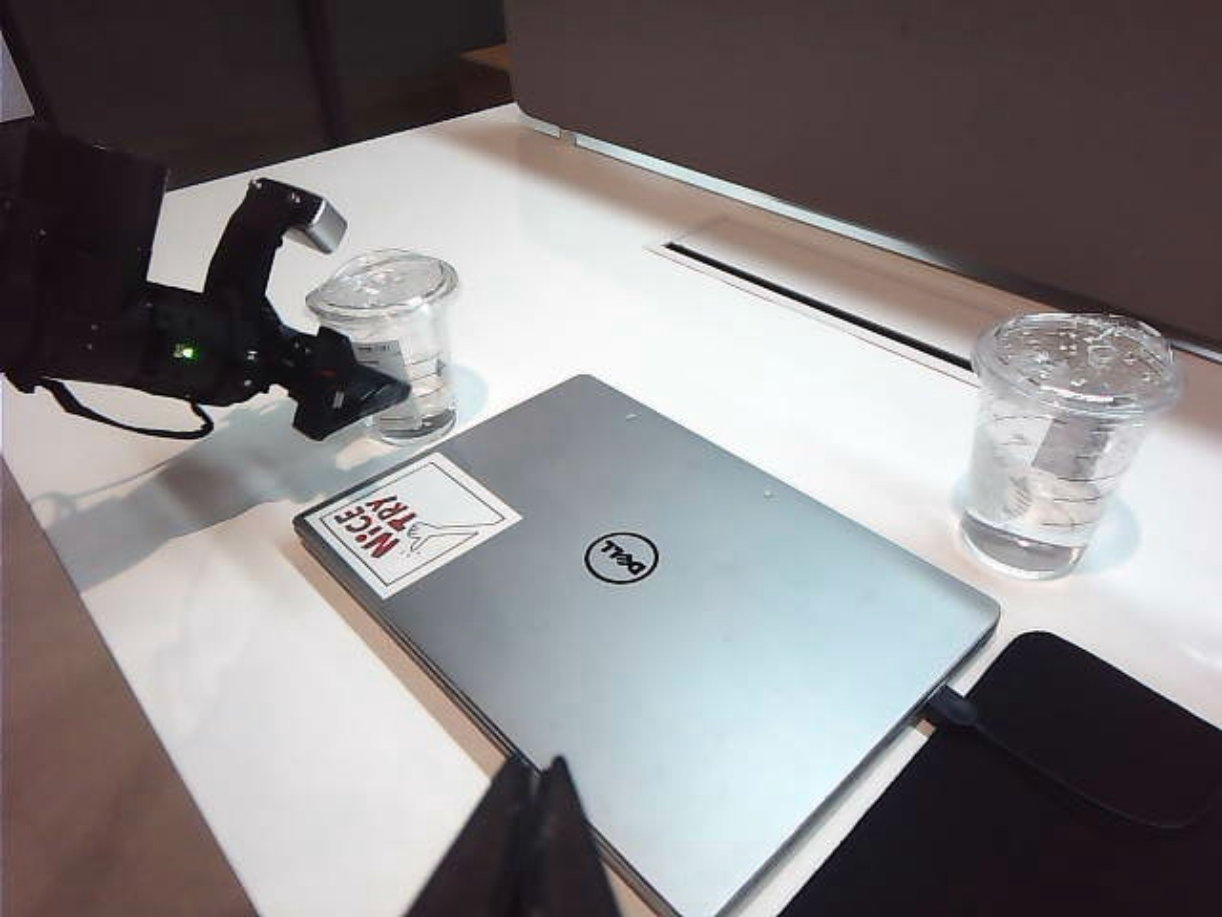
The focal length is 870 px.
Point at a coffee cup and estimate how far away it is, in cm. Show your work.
Pixel: (390, 346)
Endpoints: (362, 256), (454, 417)
Size in pixels = √((454 − 362)² + (417 − 256)²) = 185 px
Real size ≈ 12.1 cm
Distance = focal length × real size ÷ size in pixels = 870 × 12.1 ÷ 185 = 56.9 cm
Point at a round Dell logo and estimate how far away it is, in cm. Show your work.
Pixel: (611, 558)
Endpoints: (585, 558), (657, 558)
Size in pixels = 657 − 585 = 72 px
Real size ≈ 3.9 cm
Distance = focal length × real size ÷ size in pixels = 870 × 3.9 ÷ 72 = 47.1 cm
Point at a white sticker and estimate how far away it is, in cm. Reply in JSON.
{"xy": [405, 522], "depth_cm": 49.9}
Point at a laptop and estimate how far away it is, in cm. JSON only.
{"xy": [726, 631], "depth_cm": 42.8}
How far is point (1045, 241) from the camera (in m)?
0.704
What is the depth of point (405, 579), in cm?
46.2
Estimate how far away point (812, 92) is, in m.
0.800
